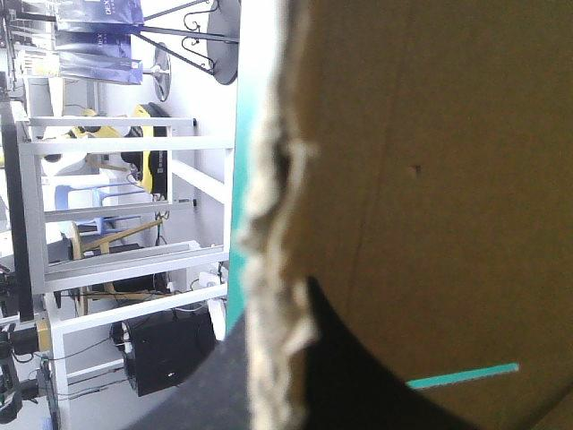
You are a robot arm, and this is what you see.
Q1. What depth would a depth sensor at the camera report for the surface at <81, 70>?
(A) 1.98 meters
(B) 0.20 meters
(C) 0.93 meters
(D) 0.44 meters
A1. A

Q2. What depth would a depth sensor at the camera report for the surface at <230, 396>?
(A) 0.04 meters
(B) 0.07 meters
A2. B

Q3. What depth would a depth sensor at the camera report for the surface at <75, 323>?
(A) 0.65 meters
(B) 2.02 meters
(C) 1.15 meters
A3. B

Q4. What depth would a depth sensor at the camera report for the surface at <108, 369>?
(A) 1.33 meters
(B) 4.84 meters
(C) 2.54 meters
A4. C

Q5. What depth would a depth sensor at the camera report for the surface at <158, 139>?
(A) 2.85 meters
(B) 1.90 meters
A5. B

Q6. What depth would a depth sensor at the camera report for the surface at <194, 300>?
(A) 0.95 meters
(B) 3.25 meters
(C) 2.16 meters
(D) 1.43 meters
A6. C

